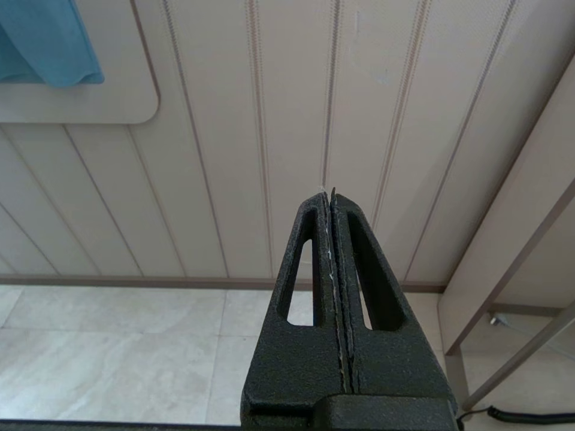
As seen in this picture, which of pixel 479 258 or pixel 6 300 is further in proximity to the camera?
pixel 6 300

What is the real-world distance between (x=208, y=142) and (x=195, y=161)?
5.5 cm

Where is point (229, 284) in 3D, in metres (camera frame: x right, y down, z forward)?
(-0.156, 0.186, 1.045)

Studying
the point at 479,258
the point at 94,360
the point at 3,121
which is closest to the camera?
the point at 3,121

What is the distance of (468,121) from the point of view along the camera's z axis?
0.65 m

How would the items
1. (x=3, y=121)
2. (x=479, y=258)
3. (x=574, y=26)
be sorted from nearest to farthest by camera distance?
(x=574, y=26)
(x=3, y=121)
(x=479, y=258)

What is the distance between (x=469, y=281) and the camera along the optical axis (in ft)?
2.77

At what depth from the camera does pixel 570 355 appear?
0.92 metres

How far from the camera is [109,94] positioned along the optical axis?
613 millimetres

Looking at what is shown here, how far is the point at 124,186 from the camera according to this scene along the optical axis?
78.4 cm

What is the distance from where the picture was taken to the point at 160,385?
0.89 meters

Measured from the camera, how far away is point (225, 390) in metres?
0.88

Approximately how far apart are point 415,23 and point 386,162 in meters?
0.25

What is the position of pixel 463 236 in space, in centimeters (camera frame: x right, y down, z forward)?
(40.0, 4.7, 87.5)

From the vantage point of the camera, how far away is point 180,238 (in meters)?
0.91

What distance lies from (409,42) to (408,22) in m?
0.03

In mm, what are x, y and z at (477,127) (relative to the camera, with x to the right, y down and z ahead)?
(324, -150, 660)

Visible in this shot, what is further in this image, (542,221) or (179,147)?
(179,147)

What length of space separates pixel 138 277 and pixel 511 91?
36.70 inches

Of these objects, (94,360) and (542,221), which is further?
(94,360)

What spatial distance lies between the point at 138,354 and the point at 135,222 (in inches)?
12.79

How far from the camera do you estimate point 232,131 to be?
68.3 cm

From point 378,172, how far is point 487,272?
0.29 m
